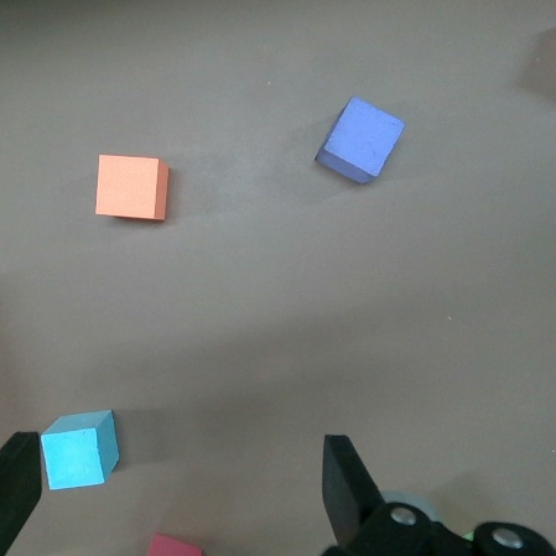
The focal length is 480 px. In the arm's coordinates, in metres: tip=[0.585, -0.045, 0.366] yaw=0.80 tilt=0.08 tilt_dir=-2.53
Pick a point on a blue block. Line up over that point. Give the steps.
Blue block: pixel (363, 135)
Going straight down, the gripper lands at: (232, 294)
Offset right in the picture ≈ 0.132 m
Offset up in the picture ≈ 0.161 m
Picture right, in the arm's axes = (cos(yaw), sin(yaw)) = (cos(0.80), sin(0.80)) = (0.697, 0.717)
Picture up, in the arm's axes = (-sin(yaw), cos(yaw)) = (-0.717, 0.697)
Move = offset right · picture right + offset up · picture up = 0.132 · (0.697, 0.717) + 0.161 · (-0.717, 0.697) = (-0.023, 0.207) m
Target = tip + move = (0.585, -0.045) + (-0.023, 0.207) = (0.562, 0.162) m
Distance to move = √((-0.023)² + 0.207²) = 0.208 m
Lined up before the move (within 0.02 m)? 0.208 ≥ 0.02, so no
